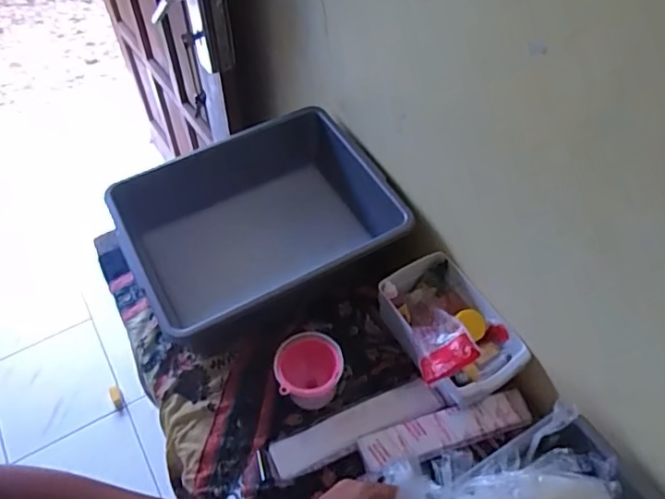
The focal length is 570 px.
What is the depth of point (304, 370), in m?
0.721
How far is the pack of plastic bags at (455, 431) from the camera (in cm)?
74.1
